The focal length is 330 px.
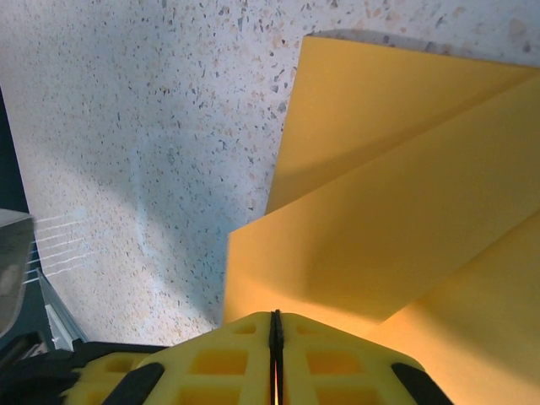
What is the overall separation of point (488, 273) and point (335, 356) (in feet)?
0.14

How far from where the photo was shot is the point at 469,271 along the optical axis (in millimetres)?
81

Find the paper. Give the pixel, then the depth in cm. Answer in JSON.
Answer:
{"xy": [396, 219], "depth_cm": 8.7}

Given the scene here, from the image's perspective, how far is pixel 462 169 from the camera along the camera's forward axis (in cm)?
7.5

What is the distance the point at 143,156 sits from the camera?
19.8cm

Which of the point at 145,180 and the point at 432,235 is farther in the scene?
the point at 145,180

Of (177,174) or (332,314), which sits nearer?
(332,314)

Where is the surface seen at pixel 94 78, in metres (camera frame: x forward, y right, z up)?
(0.223, -0.120, 0.087)

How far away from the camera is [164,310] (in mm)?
229

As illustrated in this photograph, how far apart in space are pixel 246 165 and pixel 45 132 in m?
0.32

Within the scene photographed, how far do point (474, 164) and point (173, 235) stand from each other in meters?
0.16

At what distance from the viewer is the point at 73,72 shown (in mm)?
249

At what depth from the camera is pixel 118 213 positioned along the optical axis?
249mm

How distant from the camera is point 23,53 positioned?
34.0cm

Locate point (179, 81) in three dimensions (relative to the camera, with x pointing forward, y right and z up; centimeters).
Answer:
(15.5, -4.3, 5.9)

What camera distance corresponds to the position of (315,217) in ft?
0.33

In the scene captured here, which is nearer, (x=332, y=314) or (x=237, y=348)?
(x=237, y=348)

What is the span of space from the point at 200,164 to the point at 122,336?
239 millimetres
